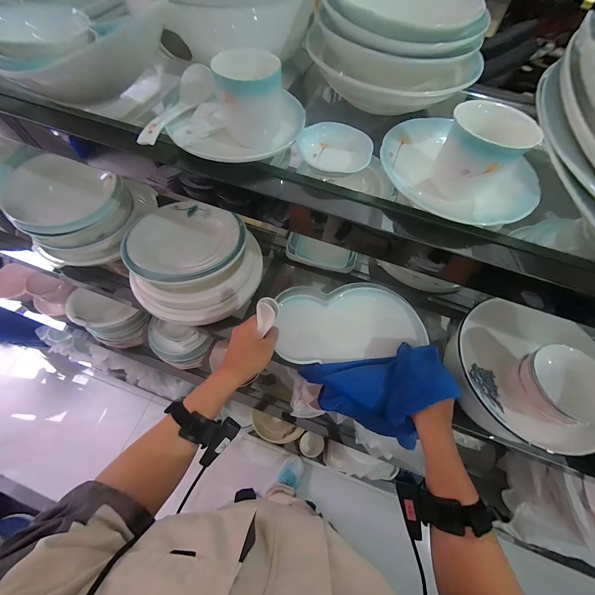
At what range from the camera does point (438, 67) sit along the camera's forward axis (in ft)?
1.172

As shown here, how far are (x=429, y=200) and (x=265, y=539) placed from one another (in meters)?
0.444

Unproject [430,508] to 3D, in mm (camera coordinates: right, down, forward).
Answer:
(183, 291, 359)

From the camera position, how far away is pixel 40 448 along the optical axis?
4.554ft

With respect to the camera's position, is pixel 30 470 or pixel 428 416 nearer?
pixel 428 416

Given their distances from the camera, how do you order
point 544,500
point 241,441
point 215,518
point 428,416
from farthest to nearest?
point 241,441
point 544,500
point 428,416
point 215,518

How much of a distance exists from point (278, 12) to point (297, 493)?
1.564 metres

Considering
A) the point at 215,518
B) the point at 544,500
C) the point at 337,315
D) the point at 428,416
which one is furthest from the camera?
the point at 544,500

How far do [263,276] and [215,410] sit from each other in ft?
1.172

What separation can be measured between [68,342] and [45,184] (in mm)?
975

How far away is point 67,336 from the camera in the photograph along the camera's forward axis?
1.183 metres

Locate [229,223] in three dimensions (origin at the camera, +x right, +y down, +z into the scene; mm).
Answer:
(-154, -168, 587)

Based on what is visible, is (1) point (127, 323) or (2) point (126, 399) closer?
(1) point (127, 323)

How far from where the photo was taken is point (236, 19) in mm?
378

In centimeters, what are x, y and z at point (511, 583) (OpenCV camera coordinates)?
(24.5, 32.8, 29.8)

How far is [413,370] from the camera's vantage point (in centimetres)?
43.3

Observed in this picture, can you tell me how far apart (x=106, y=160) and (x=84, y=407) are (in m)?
1.389

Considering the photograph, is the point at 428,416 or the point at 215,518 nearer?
the point at 215,518

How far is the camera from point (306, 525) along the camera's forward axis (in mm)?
319

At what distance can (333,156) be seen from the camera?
33.5 centimetres

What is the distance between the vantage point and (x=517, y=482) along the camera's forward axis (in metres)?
0.701

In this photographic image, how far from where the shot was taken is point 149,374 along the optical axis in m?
1.279

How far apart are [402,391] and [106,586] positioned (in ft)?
1.282
